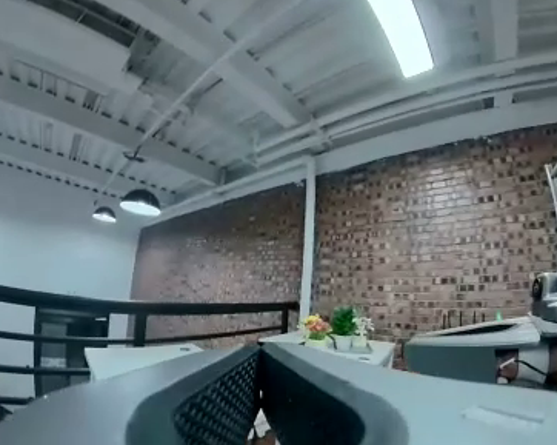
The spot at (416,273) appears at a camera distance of 69.0 in.
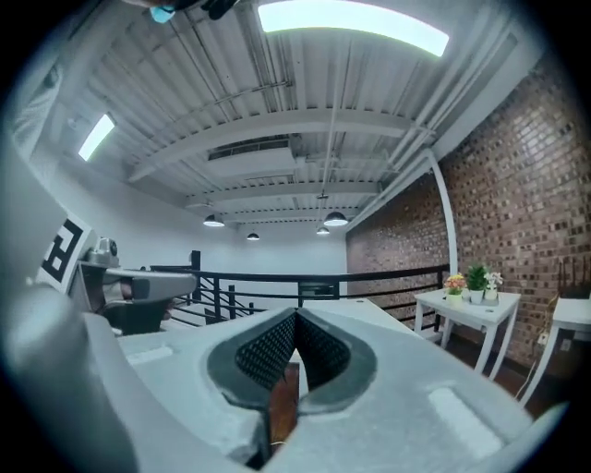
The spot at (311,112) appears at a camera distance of 54.8 in.
